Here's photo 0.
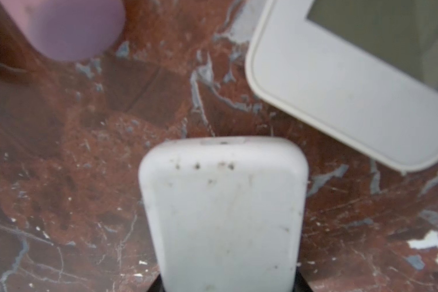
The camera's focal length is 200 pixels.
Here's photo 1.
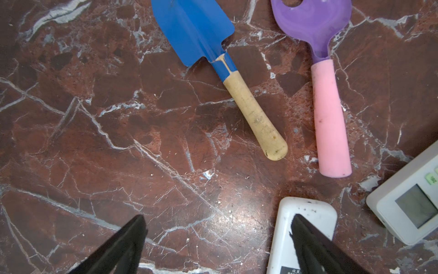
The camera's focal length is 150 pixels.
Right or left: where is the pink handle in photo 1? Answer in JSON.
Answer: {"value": "right"}
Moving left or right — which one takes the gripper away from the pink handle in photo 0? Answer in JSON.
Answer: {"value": "right"}
